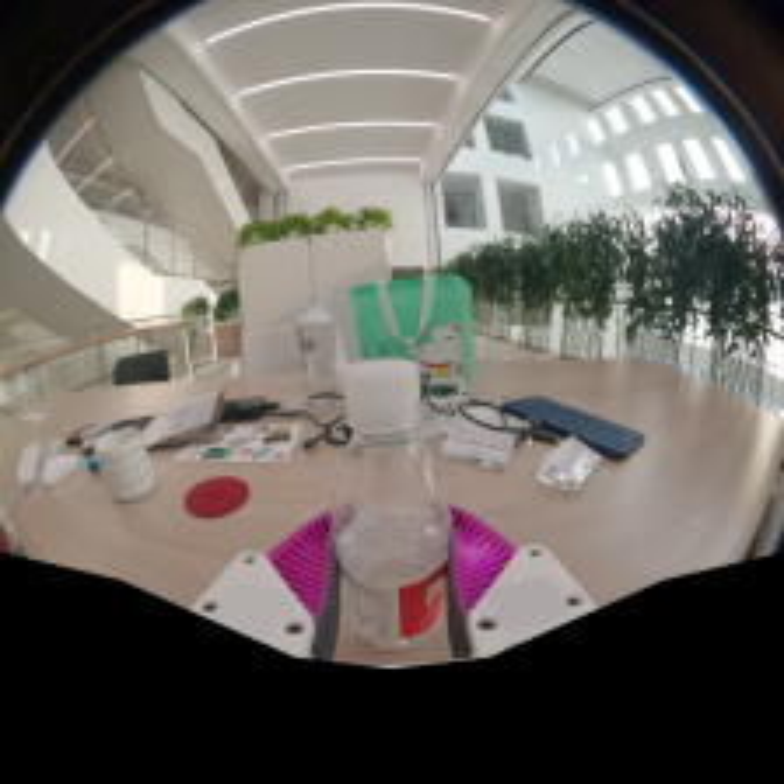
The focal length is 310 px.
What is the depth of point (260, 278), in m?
2.654
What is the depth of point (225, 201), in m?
4.341
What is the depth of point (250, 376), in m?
1.008
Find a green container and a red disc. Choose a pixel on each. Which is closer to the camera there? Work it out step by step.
Green container: pixel (446, 348), depth: about 63.4 cm
Red disc: pixel (218, 495), depth: about 30.9 cm
Compare the depths: 30.9 < 63.4
Answer: red disc
